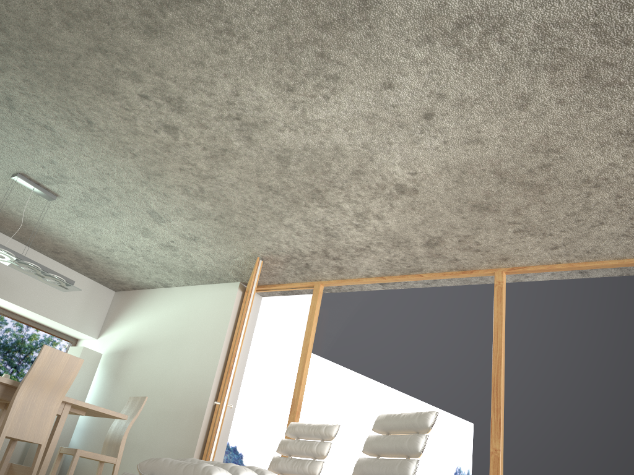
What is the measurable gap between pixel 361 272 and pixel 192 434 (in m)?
2.34

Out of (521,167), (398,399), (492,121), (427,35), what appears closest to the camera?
(427,35)

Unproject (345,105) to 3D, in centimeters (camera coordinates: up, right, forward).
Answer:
(70, 17, 330)

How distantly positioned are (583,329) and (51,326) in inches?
236

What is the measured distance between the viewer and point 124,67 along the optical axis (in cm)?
335

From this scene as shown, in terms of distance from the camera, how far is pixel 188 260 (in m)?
5.93

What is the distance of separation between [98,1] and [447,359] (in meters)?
3.69

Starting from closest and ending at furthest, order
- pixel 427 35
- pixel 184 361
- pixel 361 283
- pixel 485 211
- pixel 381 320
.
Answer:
pixel 427 35 < pixel 485 211 < pixel 381 320 < pixel 361 283 < pixel 184 361

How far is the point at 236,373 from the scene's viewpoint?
5987 millimetres

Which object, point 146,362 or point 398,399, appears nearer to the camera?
point 398,399

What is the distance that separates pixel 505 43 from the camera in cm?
269

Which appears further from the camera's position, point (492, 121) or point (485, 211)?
point (485, 211)

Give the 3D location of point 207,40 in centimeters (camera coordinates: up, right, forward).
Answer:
(100, -60, 303)

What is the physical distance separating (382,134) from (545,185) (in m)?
1.15

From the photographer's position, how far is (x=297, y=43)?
2.94m

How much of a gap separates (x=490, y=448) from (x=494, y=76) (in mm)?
2791

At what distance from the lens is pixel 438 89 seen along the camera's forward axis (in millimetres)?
3049

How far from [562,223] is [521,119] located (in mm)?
1218

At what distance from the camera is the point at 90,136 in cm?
410

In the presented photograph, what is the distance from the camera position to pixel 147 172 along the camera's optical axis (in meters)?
4.43

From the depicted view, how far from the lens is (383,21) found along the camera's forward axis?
2.71 m

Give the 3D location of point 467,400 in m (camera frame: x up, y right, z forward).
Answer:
(-1.44, 1.21, 4.39)

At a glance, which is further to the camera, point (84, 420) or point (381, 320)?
point (84, 420)
